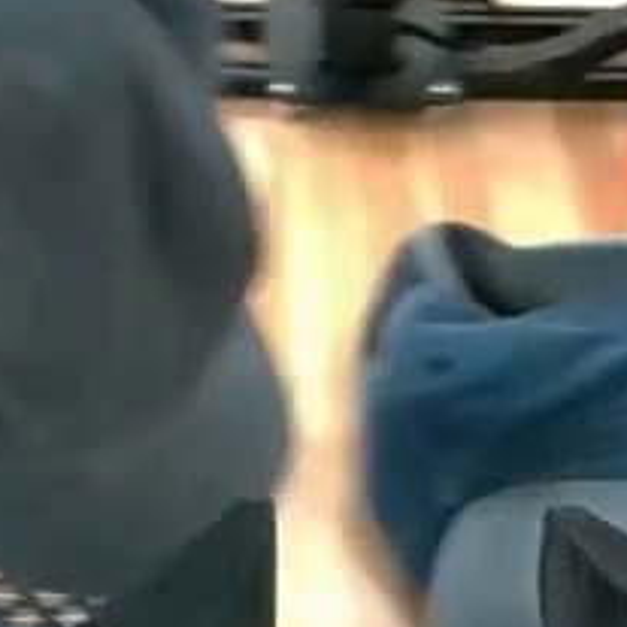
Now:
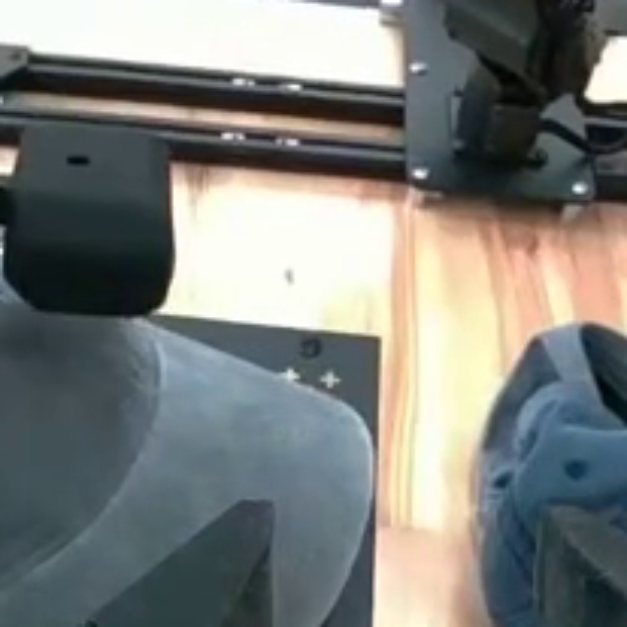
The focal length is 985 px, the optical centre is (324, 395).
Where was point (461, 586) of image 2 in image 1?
[348, 491]
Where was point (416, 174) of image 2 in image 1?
[282, 88]
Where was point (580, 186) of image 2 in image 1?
[439, 86]
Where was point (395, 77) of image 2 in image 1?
out of view
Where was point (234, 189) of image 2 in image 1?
hidden
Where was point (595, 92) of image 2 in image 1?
out of view
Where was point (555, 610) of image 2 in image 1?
on the gripper
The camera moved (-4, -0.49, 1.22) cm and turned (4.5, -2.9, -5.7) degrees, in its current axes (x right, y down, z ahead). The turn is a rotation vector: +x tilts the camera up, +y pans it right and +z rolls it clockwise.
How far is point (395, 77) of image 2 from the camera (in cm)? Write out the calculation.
Match in image 1: out of view, so can't triangulate
Depth by eye ≈ 72.8 cm
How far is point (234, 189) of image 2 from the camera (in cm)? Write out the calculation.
Match in image 1: hidden, so can't triangulate
Depth by eye ≈ 65.8 cm
